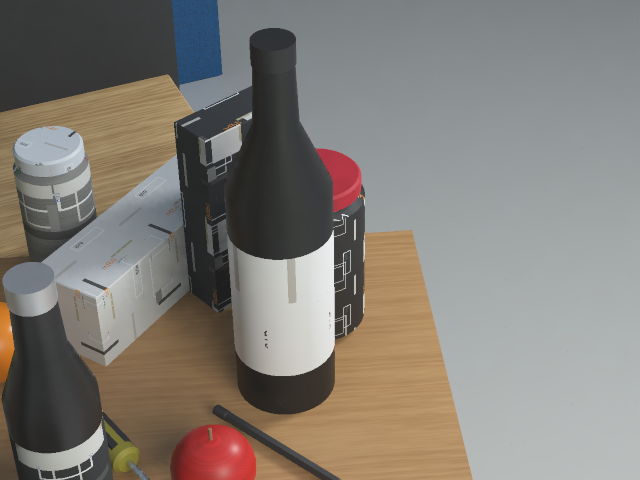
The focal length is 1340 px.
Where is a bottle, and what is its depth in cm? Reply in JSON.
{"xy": [280, 244], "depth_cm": 91.6}
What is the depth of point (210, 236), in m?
1.062
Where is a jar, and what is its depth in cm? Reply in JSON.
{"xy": [52, 188], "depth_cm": 107.0}
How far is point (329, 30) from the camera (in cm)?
312.0
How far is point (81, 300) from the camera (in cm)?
102.8
